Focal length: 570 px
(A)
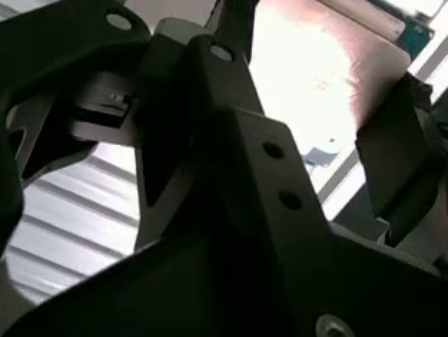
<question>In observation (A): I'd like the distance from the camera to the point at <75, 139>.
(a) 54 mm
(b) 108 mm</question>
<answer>(b)</answer>
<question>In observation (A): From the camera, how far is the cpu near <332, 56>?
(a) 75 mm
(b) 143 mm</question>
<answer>(b)</answer>
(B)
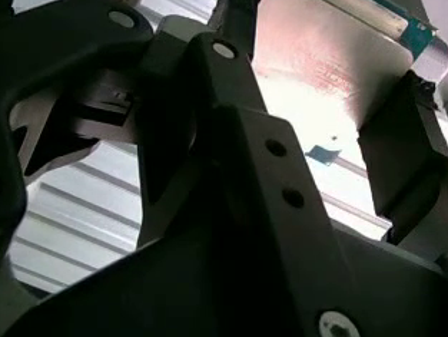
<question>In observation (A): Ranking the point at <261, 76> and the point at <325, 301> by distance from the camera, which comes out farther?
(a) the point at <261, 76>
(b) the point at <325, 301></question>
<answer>(a)</answer>
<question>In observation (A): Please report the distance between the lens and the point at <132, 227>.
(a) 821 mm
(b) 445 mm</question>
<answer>(b)</answer>
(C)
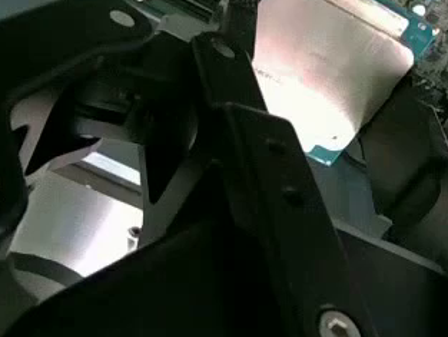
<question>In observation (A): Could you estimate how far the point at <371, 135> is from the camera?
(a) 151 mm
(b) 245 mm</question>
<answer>(a)</answer>
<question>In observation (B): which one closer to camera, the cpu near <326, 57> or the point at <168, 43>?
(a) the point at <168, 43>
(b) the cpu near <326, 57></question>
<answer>(a)</answer>
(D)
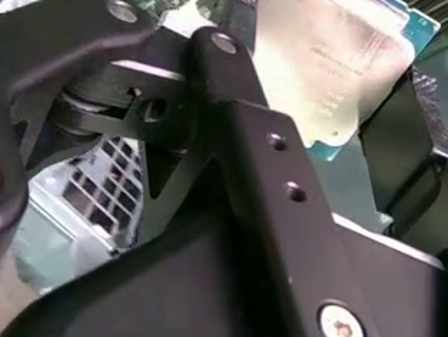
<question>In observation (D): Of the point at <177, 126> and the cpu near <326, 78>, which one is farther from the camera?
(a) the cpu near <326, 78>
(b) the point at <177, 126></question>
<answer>(a)</answer>
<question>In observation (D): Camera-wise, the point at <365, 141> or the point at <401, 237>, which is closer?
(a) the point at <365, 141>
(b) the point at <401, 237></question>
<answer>(b)</answer>
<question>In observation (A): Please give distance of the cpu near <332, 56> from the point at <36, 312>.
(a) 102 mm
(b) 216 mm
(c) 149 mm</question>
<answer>(a)</answer>
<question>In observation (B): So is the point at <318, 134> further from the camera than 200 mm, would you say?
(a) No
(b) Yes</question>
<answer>(a)</answer>
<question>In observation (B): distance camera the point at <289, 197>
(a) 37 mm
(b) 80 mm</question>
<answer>(b)</answer>
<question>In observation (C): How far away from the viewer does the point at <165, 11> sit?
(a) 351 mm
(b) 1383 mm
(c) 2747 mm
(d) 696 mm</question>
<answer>(a)</answer>
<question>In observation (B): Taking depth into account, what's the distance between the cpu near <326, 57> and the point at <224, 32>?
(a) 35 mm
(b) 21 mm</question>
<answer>(a)</answer>
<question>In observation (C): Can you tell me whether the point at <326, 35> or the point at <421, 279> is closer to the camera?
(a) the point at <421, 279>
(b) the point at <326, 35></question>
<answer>(a)</answer>
